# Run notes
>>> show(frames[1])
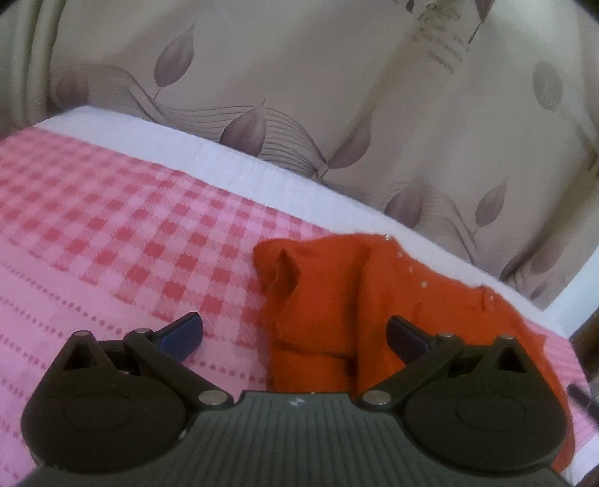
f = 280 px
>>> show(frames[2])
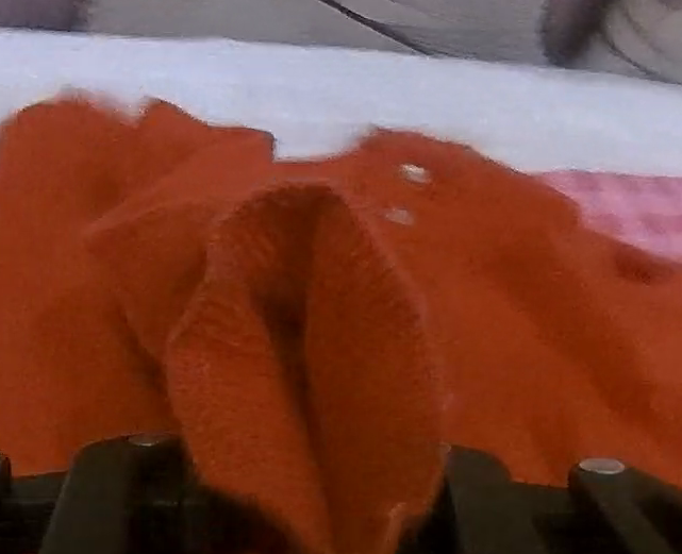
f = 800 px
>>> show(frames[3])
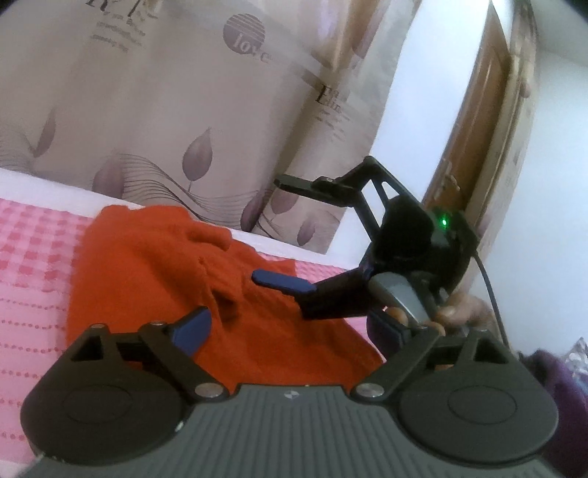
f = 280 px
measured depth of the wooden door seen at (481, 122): 97.8 cm
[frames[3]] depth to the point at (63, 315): 14.3 cm
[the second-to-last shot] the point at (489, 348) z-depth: 26.5 cm
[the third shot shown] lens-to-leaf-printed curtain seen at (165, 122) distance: 36.7 cm
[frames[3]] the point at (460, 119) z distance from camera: 85.8 cm
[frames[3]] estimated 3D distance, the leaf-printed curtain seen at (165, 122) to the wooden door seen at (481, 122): 131.8 cm
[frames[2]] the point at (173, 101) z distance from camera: 31.7 cm
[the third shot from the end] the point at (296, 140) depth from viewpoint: 34.2 cm
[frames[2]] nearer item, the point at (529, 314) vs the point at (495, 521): The point at (495, 521)
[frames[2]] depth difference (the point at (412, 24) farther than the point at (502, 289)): 10.3 cm
